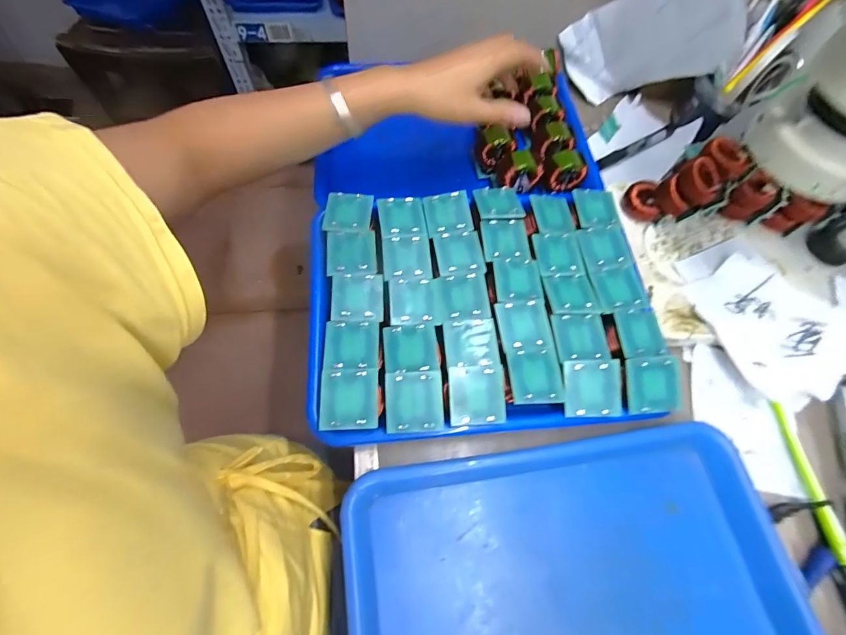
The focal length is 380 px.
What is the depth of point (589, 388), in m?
0.316
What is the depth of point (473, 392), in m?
0.302
